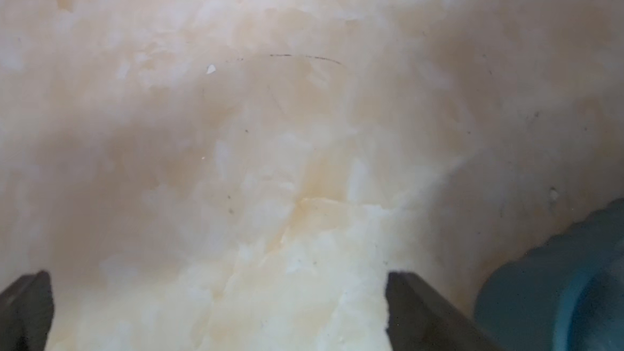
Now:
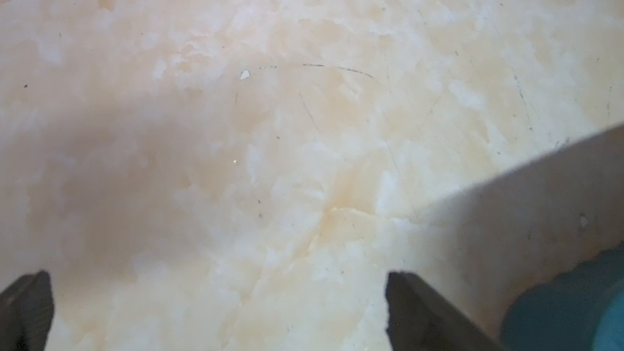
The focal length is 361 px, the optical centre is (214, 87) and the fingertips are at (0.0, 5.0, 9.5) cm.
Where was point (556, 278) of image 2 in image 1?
[528, 254]
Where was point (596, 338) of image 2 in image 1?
[569, 311]
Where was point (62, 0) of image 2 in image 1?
[20, 4]
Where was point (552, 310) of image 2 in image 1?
[523, 286]
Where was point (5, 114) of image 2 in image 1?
out of view
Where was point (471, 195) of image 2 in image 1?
[442, 177]
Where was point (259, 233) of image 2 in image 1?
[230, 229]
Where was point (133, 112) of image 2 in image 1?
[97, 115]
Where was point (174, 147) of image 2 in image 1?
[141, 148]
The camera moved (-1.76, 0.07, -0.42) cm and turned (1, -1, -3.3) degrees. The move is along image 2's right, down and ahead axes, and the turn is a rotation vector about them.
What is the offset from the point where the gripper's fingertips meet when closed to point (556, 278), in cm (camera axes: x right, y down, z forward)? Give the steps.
Match in image 1: (528, 254)
Lens distortion: small
Corrected for the turn = (528, 254) rotated by (-1, 1, 3.3) degrees = (531, 283)
Shift in x = 531 - 556 = -25 px
Pixels from centre = 531 - 214 = 317 px
Depth = (focal length × move right - pixels from centre × move ahead) / shift = (361 × (-1.76) - 317 × (-0.42)) / (-25) = (-635.36 - (-133.14)) / (-25) = -502.22 / (-25) = 20.1 cm
Right of the camera ≈ 19.1 cm
Down from the camera ≈ 10.0 cm
Offset = (right, down, depth) - fingertips = (19.1, 10.0, 20.1) - (0.0, 5.0, 9.5) = (19.1, 5.0, 10.6) cm
Would the fingertips close on that exact spot? no
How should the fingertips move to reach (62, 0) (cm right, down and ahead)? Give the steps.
Match in image 1: (20, 4)
Lens distortion: small
Corrected for the turn = (20, 4) rotated by (-1, 1, 3.3) degrees = (34, 1)
Shift in x = 34 - 62 = -28 px
Pixels from centre = 34 - 214 = -180 px
Depth = (focal length × move right - pixels from centre × move ahead) / shift = (361 × (-1.76) - (-180) × (-0.42)) / (-28) = (-635.36 - 75.6) / (-28) = -710.96 / (-28) = 25.4 cm
Right of the camera ≈ -10.8 cm
Down from the camera ≈ -5.8 cm
Offset = (right, down, depth) - fingertips = (-10.8, -5.8, 25.4) - (0.0, 5.0, 9.5) = (-10.8, -10.8, 15.9) cm
Would the fingertips close on that exact spot? no
